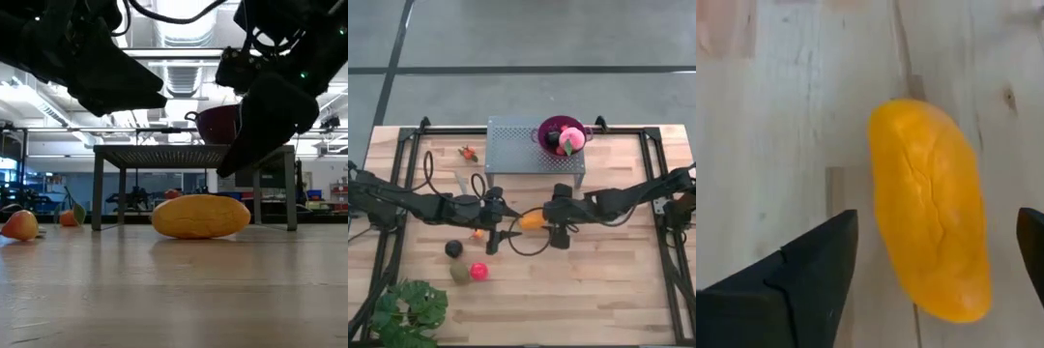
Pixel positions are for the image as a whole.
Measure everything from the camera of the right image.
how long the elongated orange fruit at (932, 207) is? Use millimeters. 109 mm
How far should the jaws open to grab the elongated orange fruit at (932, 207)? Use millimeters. 52 mm
